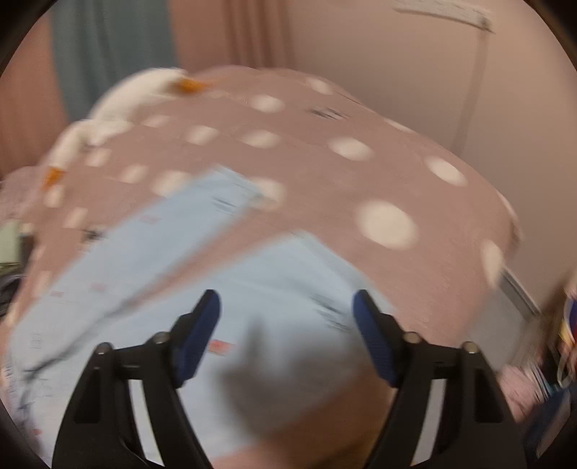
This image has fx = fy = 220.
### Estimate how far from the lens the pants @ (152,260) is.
252mm

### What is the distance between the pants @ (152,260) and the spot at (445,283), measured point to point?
358mm

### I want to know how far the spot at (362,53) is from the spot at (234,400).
1238mm

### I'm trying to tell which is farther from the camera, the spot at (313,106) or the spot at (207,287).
the spot at (313,106)

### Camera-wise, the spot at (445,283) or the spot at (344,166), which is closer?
the spot at (445,283)

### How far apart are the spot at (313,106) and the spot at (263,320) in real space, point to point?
564mm

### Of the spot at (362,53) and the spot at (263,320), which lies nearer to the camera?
the spot at (263,320)

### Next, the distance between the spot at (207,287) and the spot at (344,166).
271mm

